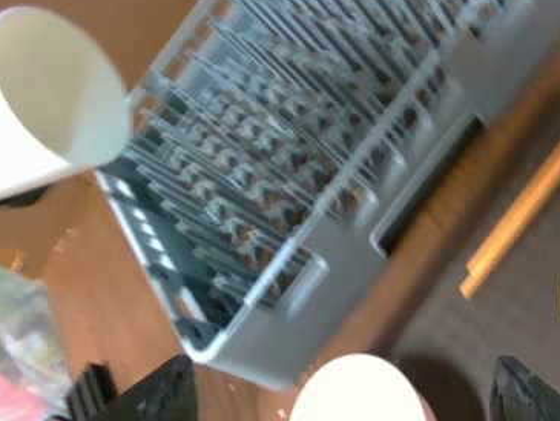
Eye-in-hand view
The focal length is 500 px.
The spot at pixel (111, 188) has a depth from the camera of 69.1cm.
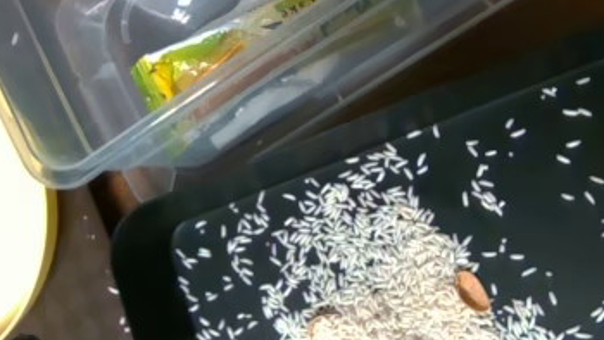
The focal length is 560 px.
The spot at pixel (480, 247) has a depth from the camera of 25.7cm.
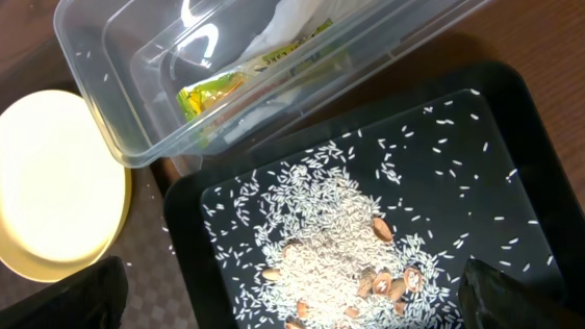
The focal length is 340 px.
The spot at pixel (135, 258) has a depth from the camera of 31.7cm.
